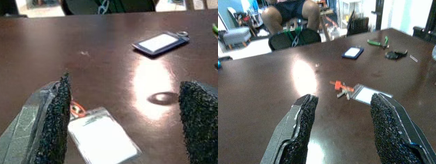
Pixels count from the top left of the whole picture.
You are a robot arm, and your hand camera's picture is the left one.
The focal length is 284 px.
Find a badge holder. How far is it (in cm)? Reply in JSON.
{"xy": [103, 140], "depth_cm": 35.5}
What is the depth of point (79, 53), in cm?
61.3
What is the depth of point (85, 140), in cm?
36.0
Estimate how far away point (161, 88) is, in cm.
44.4
